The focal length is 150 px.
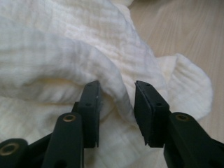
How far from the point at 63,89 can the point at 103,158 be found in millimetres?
58

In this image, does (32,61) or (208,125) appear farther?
(208,125)

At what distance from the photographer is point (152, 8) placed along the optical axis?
198mm

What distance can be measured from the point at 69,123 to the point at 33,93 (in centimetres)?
3.6

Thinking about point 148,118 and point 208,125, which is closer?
point 148,118

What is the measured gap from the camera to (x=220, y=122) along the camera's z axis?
0.487 ft

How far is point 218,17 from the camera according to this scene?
0.23m

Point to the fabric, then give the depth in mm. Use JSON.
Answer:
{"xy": [119, 94], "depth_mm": 95}

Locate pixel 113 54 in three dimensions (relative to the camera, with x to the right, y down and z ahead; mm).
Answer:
(1, -24, 121)

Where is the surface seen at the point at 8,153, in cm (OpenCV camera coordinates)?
(-3.6, 2.4, 5.0)

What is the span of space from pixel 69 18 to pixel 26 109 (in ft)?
0.28

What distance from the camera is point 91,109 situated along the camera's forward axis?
2.81 inches

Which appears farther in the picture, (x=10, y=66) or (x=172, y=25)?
(x=172, y=25)

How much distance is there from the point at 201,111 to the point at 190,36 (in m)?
0.10

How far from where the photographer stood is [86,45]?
9.5 centimetres

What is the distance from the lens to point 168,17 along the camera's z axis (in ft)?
0.65

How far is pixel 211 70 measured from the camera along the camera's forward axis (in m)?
0.17

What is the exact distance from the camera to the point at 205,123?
0.14 metres
